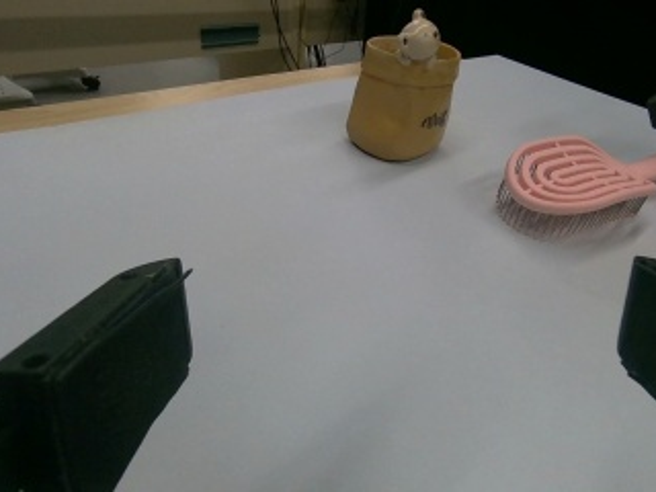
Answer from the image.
Distance between the point at (93, 220) and the brush at (572, 179) please
[centimeters]
30.0
Distance between the point at (402, 347) and the point at (146, 197) please
[centimeters]
18.4
Distance between the point at (179, 103) and the point at (156, 214) please
[centimeters]
18.0
Distance between the point at (531, 390) and the point at (52, 253) please
[centimeters]
24.3
Which of the brush at (572, 179) and the point at (52, 253) is at the front, depth-wise?
point at (52, 253)
What depth does the camera see the point at (402, 347) at in centimeters?
20.5
